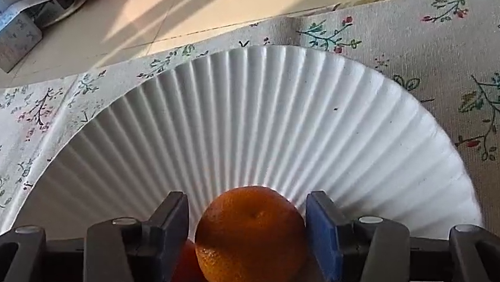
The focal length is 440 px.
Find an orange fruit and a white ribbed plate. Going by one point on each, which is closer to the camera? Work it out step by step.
Orange fruit: pixel (249, 235), depth ≈ 13.4 cm
White ribbed plate: pixel (293, 119), depth ≈ 18.5 cm
Depths: 13.4 < 18.5
Closer to the camera: orange fruit
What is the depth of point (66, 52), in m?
1.166
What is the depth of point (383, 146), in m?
0.152
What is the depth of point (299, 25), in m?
0.260
